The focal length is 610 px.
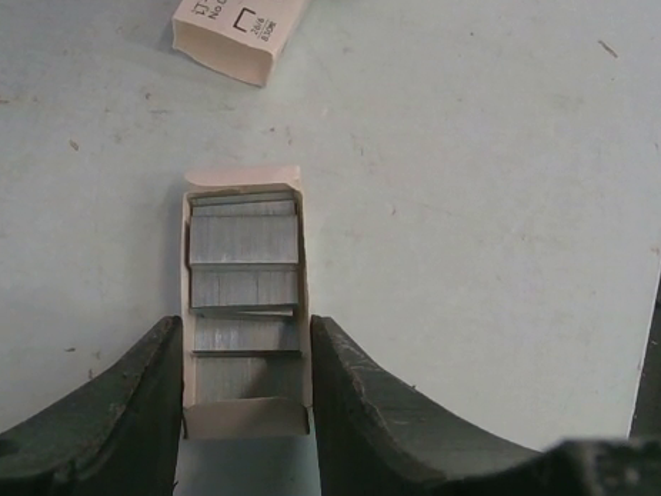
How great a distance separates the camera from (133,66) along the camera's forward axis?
0.176m

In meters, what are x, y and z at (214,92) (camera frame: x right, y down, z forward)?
(-0.034, -0.045, 0.176)

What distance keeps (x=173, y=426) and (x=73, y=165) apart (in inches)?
3.39

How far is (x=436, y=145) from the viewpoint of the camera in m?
0.175

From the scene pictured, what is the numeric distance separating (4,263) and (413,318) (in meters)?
0.108

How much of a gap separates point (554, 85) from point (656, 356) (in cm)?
8.0

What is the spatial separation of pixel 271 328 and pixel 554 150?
0.092m

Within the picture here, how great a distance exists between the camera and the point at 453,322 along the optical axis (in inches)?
6.26

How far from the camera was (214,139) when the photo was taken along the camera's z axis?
0.171 metres

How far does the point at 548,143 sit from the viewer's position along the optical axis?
0.581 ft

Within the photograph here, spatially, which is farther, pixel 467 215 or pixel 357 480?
pixel 467 215

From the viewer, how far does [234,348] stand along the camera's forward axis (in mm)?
146

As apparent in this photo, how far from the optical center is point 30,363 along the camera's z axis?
0.482 ft

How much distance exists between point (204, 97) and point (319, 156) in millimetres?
38

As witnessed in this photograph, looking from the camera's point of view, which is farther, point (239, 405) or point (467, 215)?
point (467, 215)

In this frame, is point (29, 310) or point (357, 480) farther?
point (29, 310)

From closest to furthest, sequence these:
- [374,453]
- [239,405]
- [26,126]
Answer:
[374,453] < [239,405] < [26,126]

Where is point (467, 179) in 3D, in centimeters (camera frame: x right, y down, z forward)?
(3.6, -1.8, 17.2)

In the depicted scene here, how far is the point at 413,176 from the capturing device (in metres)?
0.171

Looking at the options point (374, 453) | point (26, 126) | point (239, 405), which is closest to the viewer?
point (374, 453)

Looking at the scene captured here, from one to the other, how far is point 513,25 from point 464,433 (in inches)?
5.73

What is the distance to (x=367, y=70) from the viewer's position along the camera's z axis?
0.181 metres

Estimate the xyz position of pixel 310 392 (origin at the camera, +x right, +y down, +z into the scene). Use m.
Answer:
(-0.005, 0.034, 0.147)
